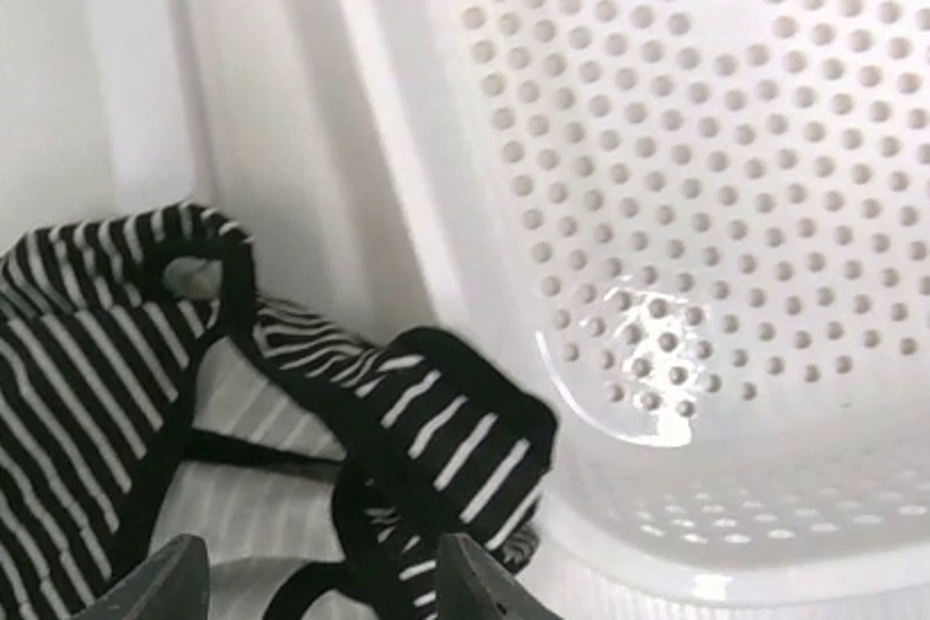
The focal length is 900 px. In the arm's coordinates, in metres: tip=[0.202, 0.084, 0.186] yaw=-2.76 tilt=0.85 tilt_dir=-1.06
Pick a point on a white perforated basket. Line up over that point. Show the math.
White perforated basket: pixel (723, 135)
Going straight down, the gripper lands at: (378, 488)
Offset right in the image ≈ 0.111 m
Offset up in the image ≈ 0.116 m
Image right, in the arm's axes = (cos(yaw), sin(yaw)) = (cos(-2.76), sin(-2.76)) = (-0.928, -0.372)
Image up, in the arm's axes = (-sin(yaw), cos(yaw)) = (0.372, -0.928)
Move = offset right × image right + offset up × image up = 0.111 × (-0.928, -0.372) + 0.116 × (0.372, -0.928) = (-0.060, -0.149) m
Goal = tip + move = (0.202, 0.084) + (-0.060, -0.149) = (0.142, -0.065) m
Length of the move = √((-0.060)² + (-0.149)²) = 0.161 m
Lined up already (within 0.02 m)? 0.161 ≥ 0.02, so no
